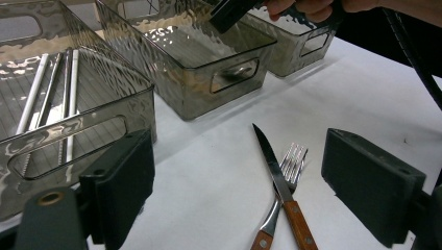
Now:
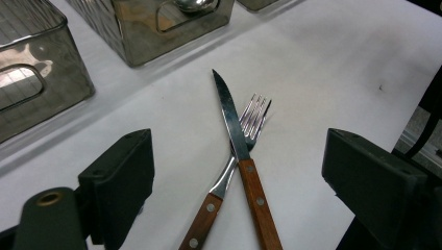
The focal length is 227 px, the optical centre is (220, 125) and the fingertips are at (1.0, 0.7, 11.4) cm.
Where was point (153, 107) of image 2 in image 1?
[205, 154]
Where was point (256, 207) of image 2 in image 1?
[305, 246]
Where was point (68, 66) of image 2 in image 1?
[145, 118]
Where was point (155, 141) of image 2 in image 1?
[208, 182]
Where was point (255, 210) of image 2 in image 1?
[304, 248]
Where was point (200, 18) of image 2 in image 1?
[241, 82]
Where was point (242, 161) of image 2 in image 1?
[287, 203]
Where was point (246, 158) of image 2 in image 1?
[290, 200]
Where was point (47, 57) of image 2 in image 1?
[134, 111]
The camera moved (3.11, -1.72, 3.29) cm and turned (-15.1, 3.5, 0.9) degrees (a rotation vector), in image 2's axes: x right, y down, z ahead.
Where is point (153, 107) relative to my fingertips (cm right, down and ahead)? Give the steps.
Same point in image 1: (205, 154)
Lens distortion: small
Without the rotation = (205, 154) rotated by (15.1, -3.5, -0.9) degrees = (191, 94)
Shift in x = 191 - 153 = 38 px
Pixels from centre = 191 - 220 = -29 px
Depth = (focal length · move right - pixels from centre · move ahead) / shift = (227 · 3.11 - (-29) · 3.29) / 38 = (705.97 - (-95.41)) / 38 = 801.38 / 38 = 21.1 cm
Right of the camera = (x - centre x) · depth / focal length = (153 - 220) · 21.1 / 227 = -6.2 cm
Down from the camera = (y - centre y) · depth / focal length = (107 - 125) · 21.1 / 227 = -1.7 cm
From the fingertips = (right, down, depth) - fingertips = (-6.2, -1.7, 21.1) - (1.0, 0.7, 11.4) = (-7.2, -2.4, 9.7) cm
Between the fingers? no
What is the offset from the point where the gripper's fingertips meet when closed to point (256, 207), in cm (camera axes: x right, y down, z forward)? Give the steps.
Same point in image 1: (305, 246)
Lens distortion: small
Without the rotation = (305, 246) rotated by (15.1, -3.5, -0.9) degrees = (284, 175)
Shift in y = 175 - 207 = -32 px
Pixels from centre = 175 - 125 = 50 px
Depth = (focal length · move down - pixels from centre · move ahead) / shift = (227 · (-1.72) - 50 · 3.29) / (-32) = (-390.44 - 164.5) / (-32) = -554.94 / (-32) = 17.3 cm
Right of the camera = (x - centre x) · depth / focal length = (256 - 220) · 17.3 / 227 = 2.7 cm
Down from the camera = (y - centre y) · depth / focal length = (207 - 125) · 17.3 / 227 = 6.2 cm
From the fingertips = (right, down, depth) - fingertips = (2.7, 6.2, 17.3) - (1.0, 0.7, 11.4) = (1.7, 5.5, 5.9) cm
Between the fingers? no
